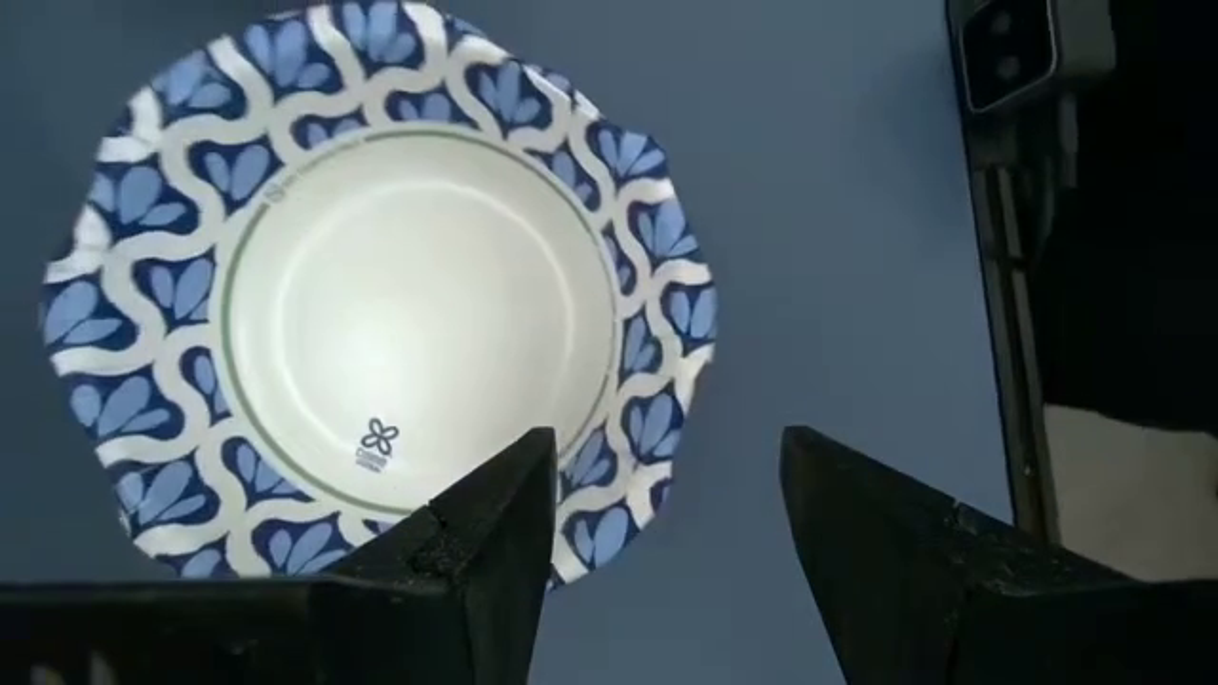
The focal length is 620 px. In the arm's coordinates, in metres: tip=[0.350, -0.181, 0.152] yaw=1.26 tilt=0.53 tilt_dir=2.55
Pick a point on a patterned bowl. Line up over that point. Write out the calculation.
Patterned bowl: pixel (377, 276)
Going straight down, the gripper lands at: (596, 452)
Error right in the picture ≈ -0.081 m
Error up in the picture ≈ 0.066 m
Picture right, in the arm's axes = (cos(yaw), sin(yaw)) = (cos(1.26), sin(1.26)) = (0.306, 0.952)
Picture up, in the arm's axes = (-sin(yaw), cos(yaw)) = (-0.952, 0.306)
Move = error right × picture right + error up × picture up = -0.081 × (0.306, 0.952) + 0.066 × (-0.952, 0.306) = (-0.088, -0.057) m
Goal = tip + move = (0.350, -0.181) + (-0.088, -0.057) = (0.262, -0.238) m
Length of the move = √((-0.088)² + (-0.057)²) = 0.105 m
Lined up to begin with (within 0.02 m)? 0.105 ≥ 0.02, so no
